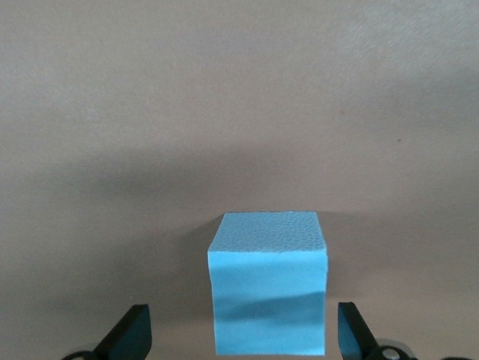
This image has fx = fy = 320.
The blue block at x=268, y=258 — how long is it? about 8.0 centimetres
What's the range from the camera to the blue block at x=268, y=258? about 14.7 centimetres
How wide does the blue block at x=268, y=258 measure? about 5.4 centimetres
